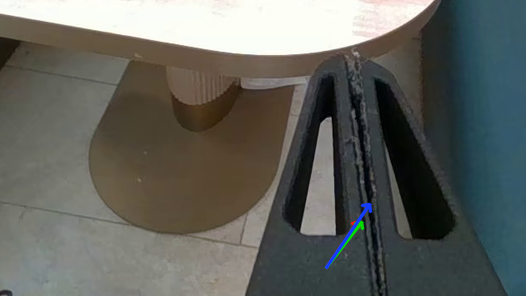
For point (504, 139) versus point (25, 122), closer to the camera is point (504, 139).
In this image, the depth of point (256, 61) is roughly 31 cm.
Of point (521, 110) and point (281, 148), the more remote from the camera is point (281, 148).
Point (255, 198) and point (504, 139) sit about 50 cm from each other.
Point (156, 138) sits 108 cm from the camera.
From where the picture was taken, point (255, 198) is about 101 cm away.
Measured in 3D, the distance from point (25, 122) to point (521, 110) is 92 cm.
